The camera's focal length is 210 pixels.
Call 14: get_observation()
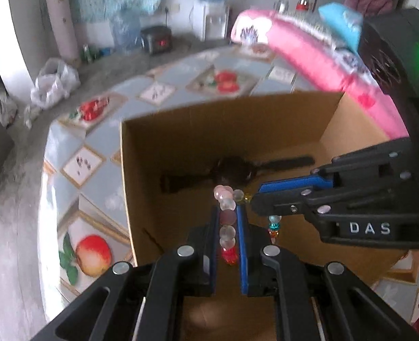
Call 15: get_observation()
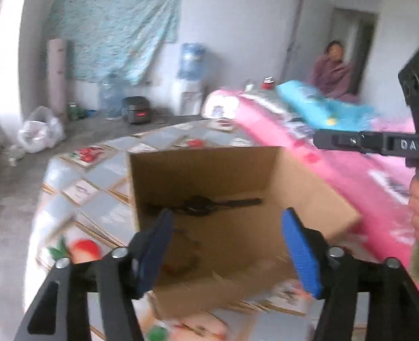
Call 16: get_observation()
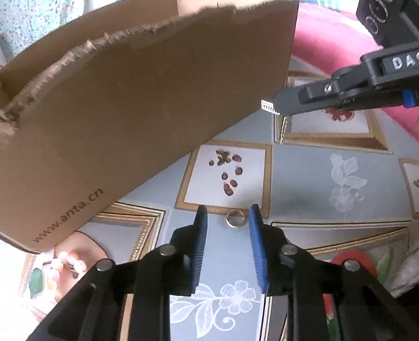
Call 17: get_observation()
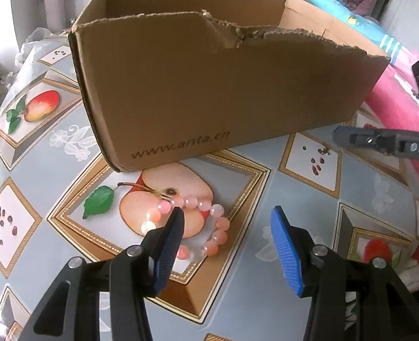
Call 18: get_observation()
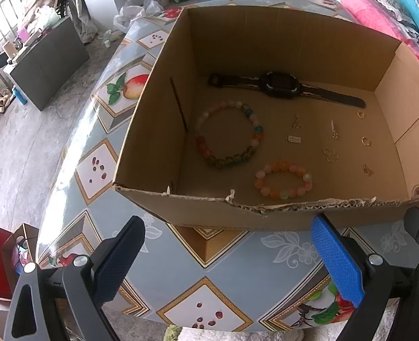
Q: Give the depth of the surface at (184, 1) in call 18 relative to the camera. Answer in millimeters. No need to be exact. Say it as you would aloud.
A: one thousand four hundred eighty-four millimetres
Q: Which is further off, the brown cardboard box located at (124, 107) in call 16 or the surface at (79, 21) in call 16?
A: the surface at (79, 21) in call 16
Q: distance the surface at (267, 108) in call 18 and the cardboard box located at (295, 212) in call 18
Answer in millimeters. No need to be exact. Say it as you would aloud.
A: one hundred eighty-four millimetres
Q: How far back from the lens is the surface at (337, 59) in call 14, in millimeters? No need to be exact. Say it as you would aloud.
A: four hundred eighty-eight millimetres
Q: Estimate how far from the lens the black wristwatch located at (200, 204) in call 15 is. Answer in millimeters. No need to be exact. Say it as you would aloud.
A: three hundred eighty-three millimetres
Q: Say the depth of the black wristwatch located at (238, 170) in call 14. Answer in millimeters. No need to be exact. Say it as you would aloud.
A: two hundred eighty-two millimetres
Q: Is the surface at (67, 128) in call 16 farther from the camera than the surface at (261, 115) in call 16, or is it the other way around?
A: the surface at (261, 115) in call 16
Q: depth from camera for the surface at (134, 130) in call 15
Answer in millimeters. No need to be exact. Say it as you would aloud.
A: one thousand six hundred sixty-six millimetres
